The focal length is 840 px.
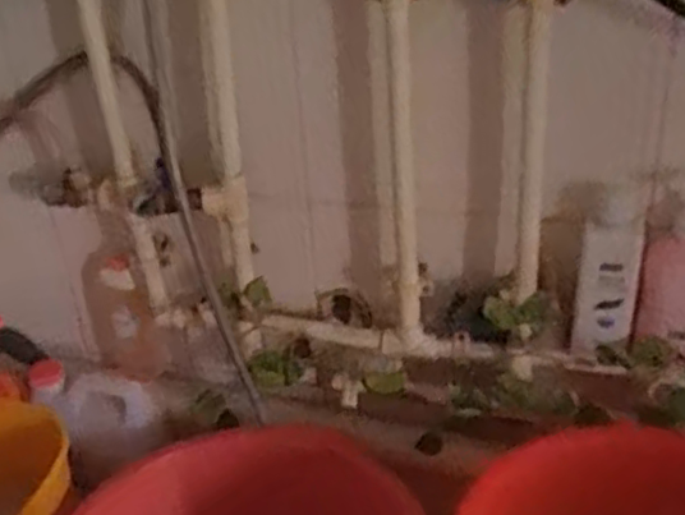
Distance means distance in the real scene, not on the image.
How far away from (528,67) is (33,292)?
71.7 cm

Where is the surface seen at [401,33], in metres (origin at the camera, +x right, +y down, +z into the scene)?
(0.050, -0.189, 0.712)

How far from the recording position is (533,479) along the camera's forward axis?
29.68 inches

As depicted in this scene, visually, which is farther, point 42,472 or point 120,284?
point 120,284

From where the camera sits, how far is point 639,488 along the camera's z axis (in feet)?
2.468

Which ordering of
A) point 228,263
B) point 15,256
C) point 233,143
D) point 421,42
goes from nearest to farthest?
point 421,42 < point 233,143 < point 228,263 < point 15,256

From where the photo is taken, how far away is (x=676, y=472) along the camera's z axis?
75.6 cm

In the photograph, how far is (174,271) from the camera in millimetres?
920

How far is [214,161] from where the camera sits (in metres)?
0.834

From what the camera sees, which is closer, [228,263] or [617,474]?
[617,474]

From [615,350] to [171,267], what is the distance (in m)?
0.465

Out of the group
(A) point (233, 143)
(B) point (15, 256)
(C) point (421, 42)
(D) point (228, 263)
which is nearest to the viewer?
(C) point (421, 42)

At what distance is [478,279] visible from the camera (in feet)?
2.691

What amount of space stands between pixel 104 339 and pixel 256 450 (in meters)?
0.265

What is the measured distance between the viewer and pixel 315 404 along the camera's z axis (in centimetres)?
93.1

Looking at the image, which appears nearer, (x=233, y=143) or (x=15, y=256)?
(x=233, y=143)

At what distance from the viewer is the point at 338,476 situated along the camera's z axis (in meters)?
0.876

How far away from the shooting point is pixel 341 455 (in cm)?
88.9

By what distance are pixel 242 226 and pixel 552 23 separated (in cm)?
35.9

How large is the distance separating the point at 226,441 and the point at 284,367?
101mm

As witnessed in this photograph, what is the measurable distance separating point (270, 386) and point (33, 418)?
25.5 cm

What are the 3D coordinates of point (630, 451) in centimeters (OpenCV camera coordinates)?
(25.6, 17.3, 76.1)

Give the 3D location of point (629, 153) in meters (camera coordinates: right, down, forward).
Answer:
(0.254, -0.092, 0.757)
